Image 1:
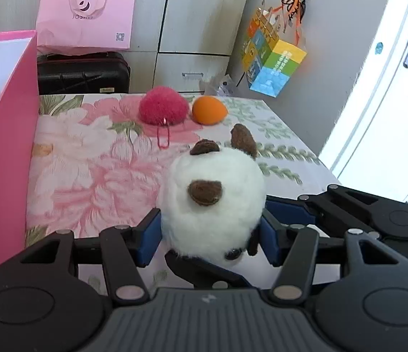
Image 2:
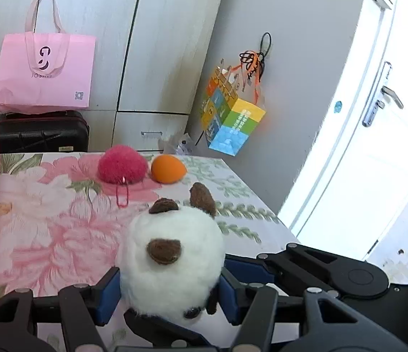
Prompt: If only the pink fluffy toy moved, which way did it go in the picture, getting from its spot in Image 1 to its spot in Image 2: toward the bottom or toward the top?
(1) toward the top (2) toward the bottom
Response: 2

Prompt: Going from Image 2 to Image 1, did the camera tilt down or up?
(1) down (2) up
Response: 1

